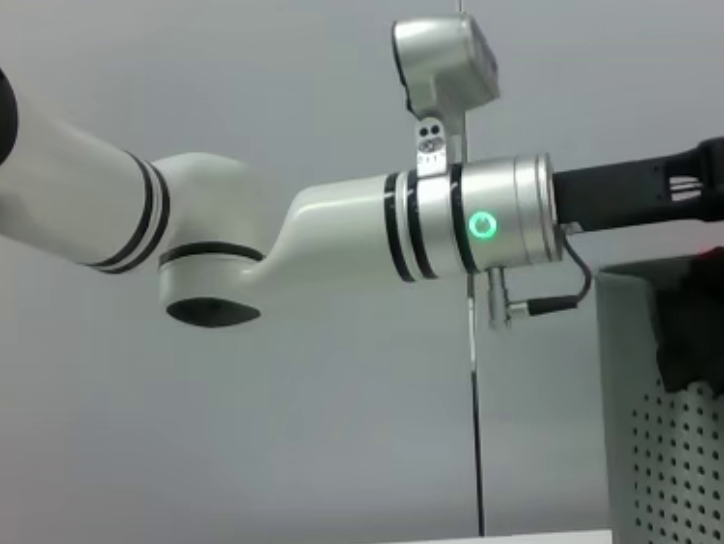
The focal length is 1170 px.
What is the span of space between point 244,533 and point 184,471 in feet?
0.201

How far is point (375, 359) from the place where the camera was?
2.673 feet

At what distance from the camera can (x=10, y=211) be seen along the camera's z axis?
475 mm

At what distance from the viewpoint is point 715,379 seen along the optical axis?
0.530 meters

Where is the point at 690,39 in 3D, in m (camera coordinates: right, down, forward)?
(0.225, -0.159, 0.800)

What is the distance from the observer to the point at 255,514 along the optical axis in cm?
82.8

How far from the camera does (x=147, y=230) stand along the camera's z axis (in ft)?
1.739

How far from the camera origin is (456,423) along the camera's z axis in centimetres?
81.7

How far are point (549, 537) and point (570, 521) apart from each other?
0.038m

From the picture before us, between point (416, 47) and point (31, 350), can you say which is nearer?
point (416, 47)

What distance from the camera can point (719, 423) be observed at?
0.563 m

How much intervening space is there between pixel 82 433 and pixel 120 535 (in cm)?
7.8

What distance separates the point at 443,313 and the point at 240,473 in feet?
0.599

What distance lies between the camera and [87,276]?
809mm

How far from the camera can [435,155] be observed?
0.549 m

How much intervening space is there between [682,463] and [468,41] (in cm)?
23.9

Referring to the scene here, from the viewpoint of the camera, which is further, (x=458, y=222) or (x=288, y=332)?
(x=288, y=332)

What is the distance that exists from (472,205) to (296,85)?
1.002ft

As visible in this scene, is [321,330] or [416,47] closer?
[416,47]

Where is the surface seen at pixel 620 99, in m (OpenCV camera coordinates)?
(0.178, -0.119, 0.803)

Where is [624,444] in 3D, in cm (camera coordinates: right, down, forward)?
(14.4, 9.5, 63.5)
